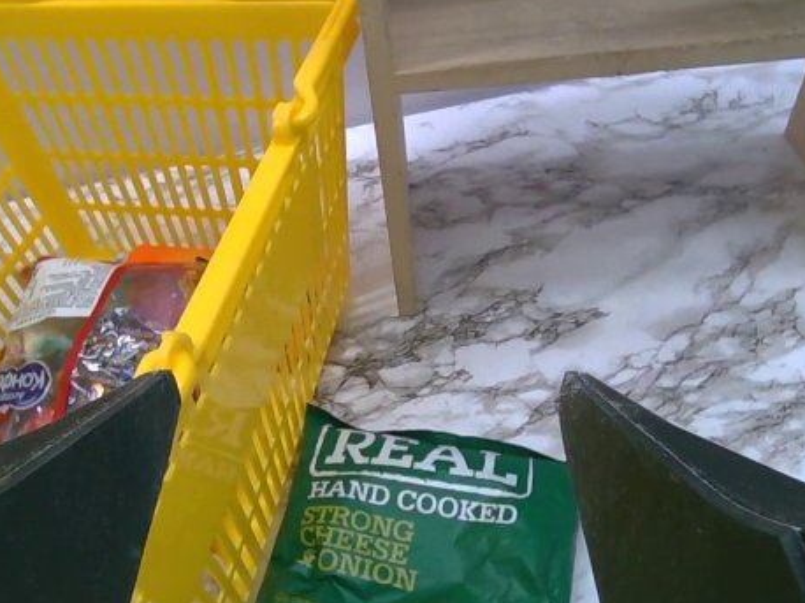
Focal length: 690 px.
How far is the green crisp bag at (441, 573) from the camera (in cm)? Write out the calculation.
Real size ≈ 16.9 cm
Edge pixels: (269, 562), (570, 582)
Size in pixels = √((570 - 269)² + (582 - 562)²) = 302 px
Depth = focal length · real size / size in pixels = 690 · 16.9 / 302 = 38.6 cm
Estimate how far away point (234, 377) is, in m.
0.323
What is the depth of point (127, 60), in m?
0.481
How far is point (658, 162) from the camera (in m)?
0.659
